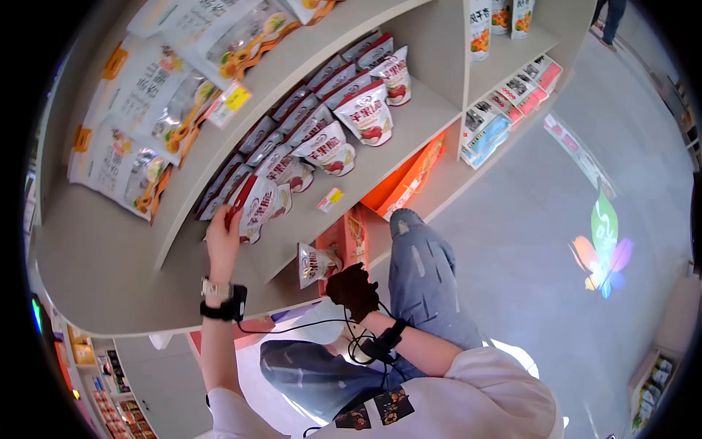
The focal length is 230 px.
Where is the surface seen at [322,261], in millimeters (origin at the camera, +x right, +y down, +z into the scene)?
(-127, 103, 625)

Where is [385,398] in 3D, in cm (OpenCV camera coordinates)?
(2.8, 27.3, 27.5)

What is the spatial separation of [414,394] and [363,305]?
0.728 ft

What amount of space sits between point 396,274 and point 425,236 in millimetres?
98

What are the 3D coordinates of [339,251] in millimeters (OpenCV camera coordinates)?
(-90, 85, 716)

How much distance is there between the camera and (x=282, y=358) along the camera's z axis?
1.776 feet

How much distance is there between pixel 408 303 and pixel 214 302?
0.355m

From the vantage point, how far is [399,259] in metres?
0.441

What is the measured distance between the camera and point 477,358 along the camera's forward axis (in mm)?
306

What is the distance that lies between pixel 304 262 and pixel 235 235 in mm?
275

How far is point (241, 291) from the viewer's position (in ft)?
1.146

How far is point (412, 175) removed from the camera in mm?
710

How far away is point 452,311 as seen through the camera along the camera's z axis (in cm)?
39.8

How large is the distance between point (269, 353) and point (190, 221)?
463mm

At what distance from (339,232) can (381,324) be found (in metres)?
0.385

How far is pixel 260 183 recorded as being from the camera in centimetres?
35.4

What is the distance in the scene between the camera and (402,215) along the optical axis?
50.3 cm

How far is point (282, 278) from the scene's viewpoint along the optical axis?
0.659 m
